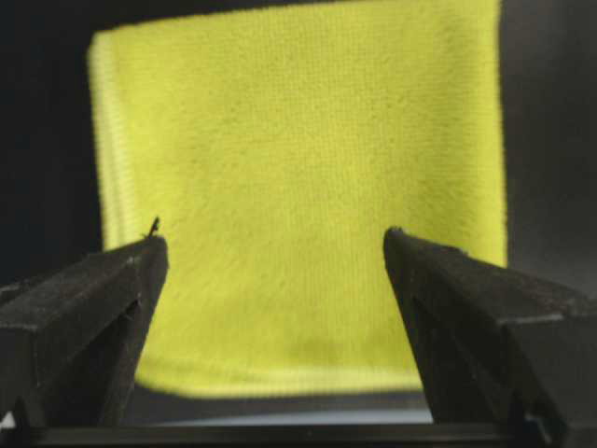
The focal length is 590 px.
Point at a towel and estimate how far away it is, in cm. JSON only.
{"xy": [308, 178], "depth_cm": 23.5}
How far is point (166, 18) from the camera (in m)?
0.239
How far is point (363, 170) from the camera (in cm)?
23.3
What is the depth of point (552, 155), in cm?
23.7
